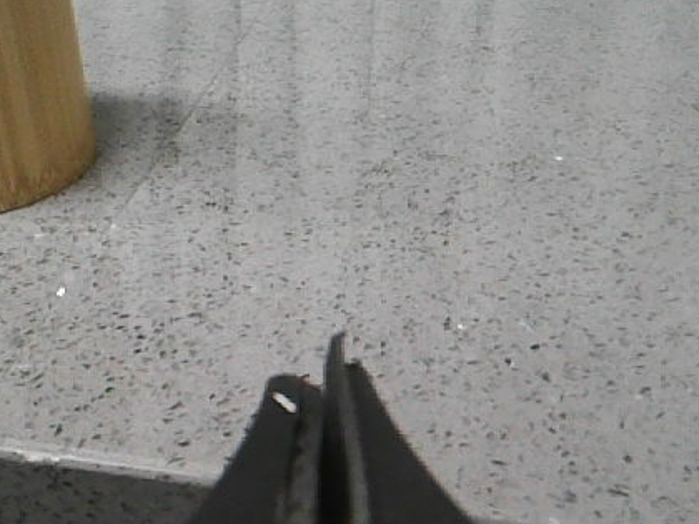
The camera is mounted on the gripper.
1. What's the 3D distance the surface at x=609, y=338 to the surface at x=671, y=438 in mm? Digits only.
35
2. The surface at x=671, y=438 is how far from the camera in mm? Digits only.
196
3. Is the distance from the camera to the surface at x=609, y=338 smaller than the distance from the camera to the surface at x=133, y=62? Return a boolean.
True
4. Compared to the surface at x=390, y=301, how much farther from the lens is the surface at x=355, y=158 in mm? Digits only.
71
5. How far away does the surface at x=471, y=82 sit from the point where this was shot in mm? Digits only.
366
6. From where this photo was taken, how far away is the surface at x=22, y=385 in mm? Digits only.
205
